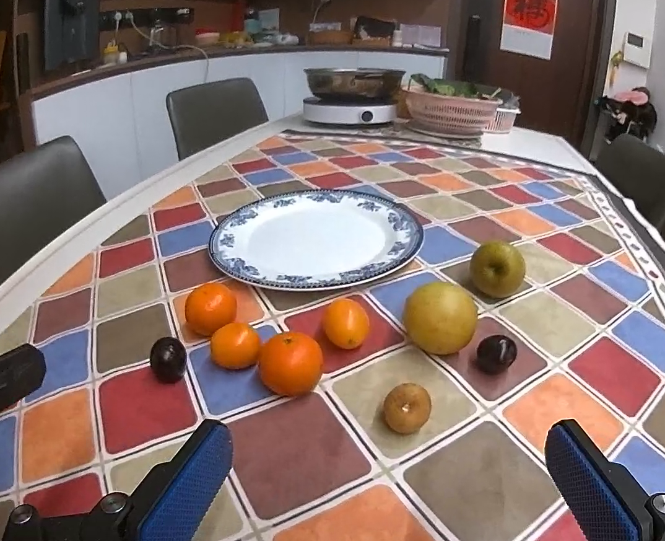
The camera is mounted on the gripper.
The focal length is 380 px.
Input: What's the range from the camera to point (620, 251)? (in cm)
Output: Roughly 39.2 centimetres.
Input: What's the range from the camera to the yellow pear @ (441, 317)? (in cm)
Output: Roughly 23.3 centimetres.
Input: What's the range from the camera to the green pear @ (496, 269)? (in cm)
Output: Roughly 29.1 centimetres.
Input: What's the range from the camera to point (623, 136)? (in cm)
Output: Roughly 73.5 centimetres.
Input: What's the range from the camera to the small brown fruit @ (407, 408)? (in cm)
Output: Roughly 19.3 centimetres.
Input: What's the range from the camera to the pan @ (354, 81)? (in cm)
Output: Roughly 82.4 centimetres.
